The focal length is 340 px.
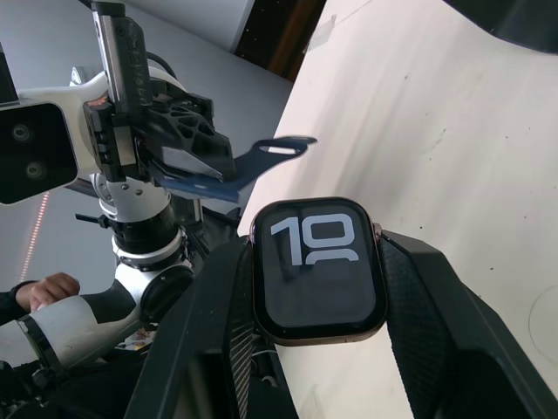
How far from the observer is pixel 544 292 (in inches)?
5.24

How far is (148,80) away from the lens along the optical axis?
6.67 inches

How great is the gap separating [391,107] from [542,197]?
17.6cm

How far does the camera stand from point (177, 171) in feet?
0.477

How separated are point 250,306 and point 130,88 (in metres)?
0.131

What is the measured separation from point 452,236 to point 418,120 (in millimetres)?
108

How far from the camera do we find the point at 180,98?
0.639 feet

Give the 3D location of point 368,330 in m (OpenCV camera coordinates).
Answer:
(0.021, 0.029, 0.080)

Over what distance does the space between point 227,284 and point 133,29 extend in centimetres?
13.6

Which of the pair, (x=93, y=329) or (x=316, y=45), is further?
(x=316, y=45)

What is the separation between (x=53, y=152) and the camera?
172 mm

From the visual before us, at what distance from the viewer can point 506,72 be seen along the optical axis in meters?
0.191

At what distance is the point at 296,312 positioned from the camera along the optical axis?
8.2cm

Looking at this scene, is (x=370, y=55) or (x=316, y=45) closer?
(x=370, y=55)

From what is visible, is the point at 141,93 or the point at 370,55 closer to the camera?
the point at 141,93

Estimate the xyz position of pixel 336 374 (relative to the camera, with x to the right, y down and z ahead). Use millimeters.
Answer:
(42, 118, 239)

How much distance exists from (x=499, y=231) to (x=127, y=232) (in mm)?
275

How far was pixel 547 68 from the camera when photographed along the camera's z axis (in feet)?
0.554

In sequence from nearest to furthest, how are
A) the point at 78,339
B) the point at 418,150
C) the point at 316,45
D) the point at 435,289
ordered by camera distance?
the point at 435,289 < the point at 418,150 < the point at 78,339 < the point at 316,45

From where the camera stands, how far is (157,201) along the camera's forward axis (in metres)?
0.293

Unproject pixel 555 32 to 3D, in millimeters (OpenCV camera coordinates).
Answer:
(138, -86, 168)

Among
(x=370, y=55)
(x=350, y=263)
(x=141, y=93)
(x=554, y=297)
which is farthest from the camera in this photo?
(x=370, y=55)

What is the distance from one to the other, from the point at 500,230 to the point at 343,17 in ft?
1.646
